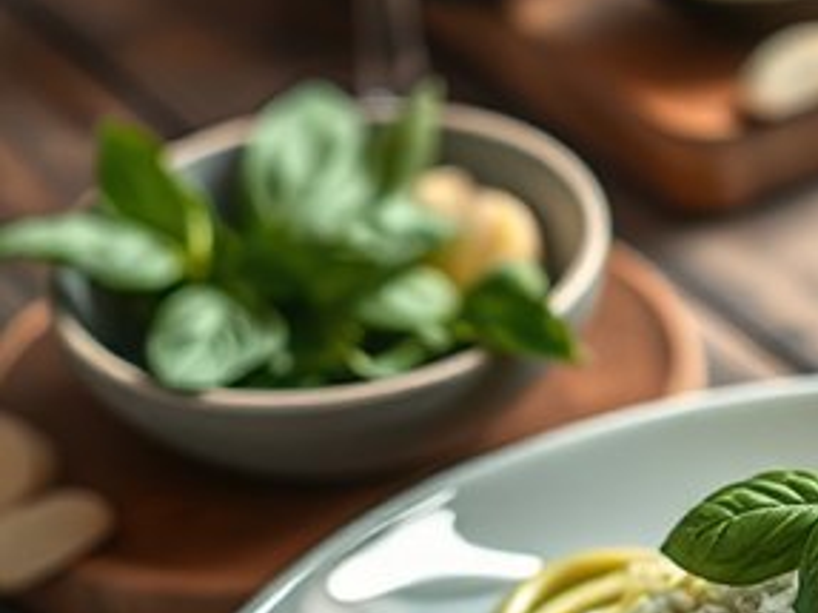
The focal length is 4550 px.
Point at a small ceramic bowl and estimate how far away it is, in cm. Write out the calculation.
Location: (371, 403)
Opposite edges: (132, 426), (605, 220)
Apparent size = √((605 − 132)² + (426 − 220)²) = 516 px
Physical size ≈ 10.4 cm
Depth = focal length × physical size ÷ apparent size = 4550 × 10.4 ÷ 516 = 91.7 cm
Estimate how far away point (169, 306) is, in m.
0.92
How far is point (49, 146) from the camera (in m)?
1.09
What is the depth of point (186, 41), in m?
1.14
